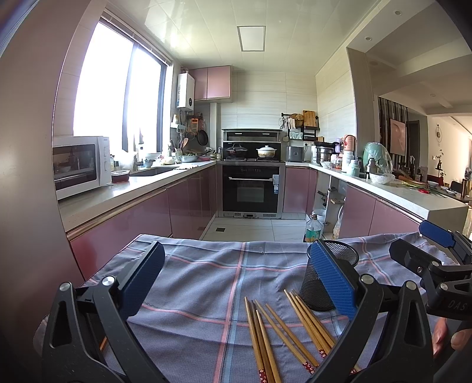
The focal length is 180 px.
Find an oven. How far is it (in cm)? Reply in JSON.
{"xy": [250, 188], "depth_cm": 239.4}
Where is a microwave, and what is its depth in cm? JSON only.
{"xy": [82, 173], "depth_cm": 56.1}
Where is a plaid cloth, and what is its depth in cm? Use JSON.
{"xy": [191, 322], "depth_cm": 21.0}
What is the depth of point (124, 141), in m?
1.42
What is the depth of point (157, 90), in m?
1.92
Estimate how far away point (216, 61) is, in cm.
213.2
